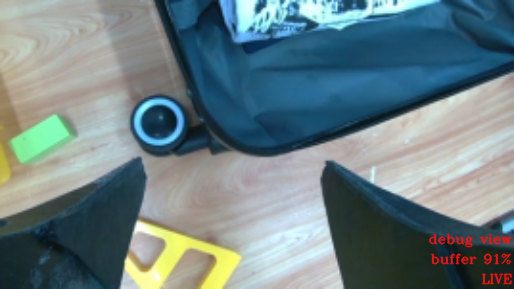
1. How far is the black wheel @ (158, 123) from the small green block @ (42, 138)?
110 millimetres.
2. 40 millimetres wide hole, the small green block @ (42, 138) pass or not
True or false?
True.
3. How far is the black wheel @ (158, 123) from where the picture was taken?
296 millimetres.
